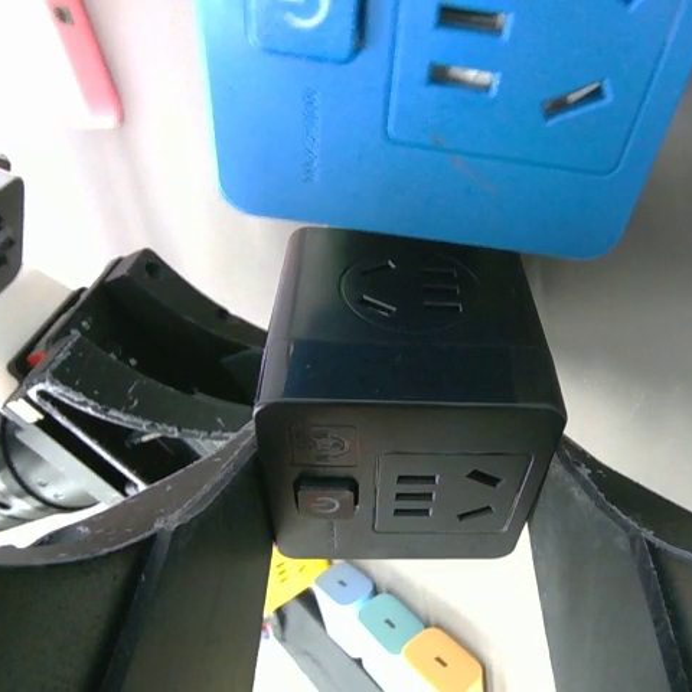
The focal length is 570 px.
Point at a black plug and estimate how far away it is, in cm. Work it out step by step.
Pixel: (411, 417)
Opposite edges: (259, 390), (562, 401)
Size in pixels = √((562 - 259)² + (401 - 390)²) = 303 px
Actual size ≈ 5.5 cm
Distance = focal length · actual size / size in pixels = 570 · 5.5 / 303 = 10.3 cm
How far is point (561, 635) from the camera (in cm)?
10.7
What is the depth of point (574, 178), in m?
0.087
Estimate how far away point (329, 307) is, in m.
0.117
